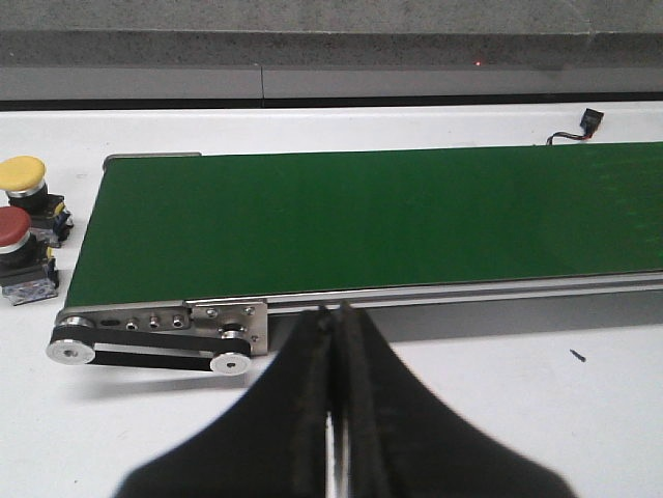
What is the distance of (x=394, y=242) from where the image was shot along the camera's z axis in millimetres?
377

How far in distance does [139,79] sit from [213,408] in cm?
38.3

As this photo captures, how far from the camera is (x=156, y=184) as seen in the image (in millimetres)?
408

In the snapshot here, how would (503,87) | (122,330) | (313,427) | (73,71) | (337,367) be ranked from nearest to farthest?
(313,427) < (337,367) < (122,330) < (73,71) < (503,87)

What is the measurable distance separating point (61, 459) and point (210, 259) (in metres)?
0.155

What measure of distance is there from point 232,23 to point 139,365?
37.1 centimetres

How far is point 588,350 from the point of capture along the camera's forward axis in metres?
0.404

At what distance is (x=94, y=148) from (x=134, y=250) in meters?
0.231

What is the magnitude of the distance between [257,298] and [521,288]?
186 millimetres

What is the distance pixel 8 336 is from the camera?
0.384 m

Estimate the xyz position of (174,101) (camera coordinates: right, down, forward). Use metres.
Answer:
(-0.185, -0.146, 0.597)

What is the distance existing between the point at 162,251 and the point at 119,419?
4.56 inches

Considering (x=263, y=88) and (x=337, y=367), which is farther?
(x=263, y=88)

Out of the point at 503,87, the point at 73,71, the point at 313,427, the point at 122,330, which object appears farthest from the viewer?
the point at 503,87

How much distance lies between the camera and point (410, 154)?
0.450 m

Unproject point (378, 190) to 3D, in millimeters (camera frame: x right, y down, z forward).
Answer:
(38, -29, 416)

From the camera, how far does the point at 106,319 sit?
1.072 feet

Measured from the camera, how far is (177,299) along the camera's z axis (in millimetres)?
332

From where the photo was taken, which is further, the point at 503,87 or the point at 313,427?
the point at 503,87

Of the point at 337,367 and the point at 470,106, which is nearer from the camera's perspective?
the point at 337,367

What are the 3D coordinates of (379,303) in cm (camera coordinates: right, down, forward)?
(3.3, 5.4, 35.6)

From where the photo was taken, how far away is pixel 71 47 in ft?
1.736

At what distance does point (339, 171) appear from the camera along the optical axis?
1.409ft
